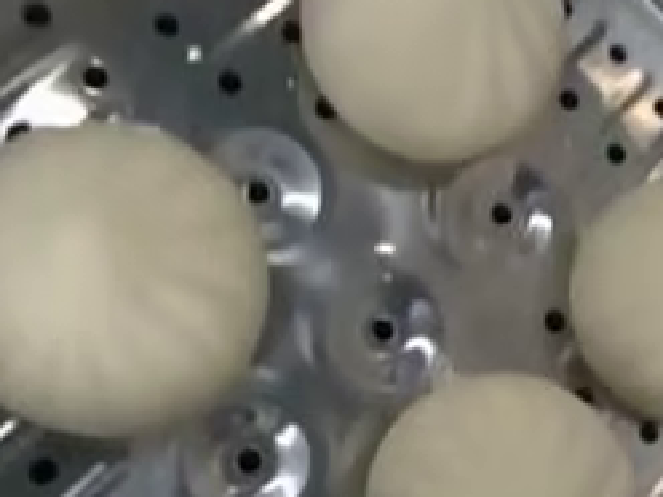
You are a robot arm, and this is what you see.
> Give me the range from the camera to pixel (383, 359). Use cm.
24.8 cm
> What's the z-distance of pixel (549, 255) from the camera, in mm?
261 mm
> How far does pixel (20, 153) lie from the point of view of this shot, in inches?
8.5 in
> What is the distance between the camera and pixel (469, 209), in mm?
262 mm
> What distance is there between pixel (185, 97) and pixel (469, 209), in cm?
8.6 cm
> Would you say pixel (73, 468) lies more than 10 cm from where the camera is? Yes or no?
yes
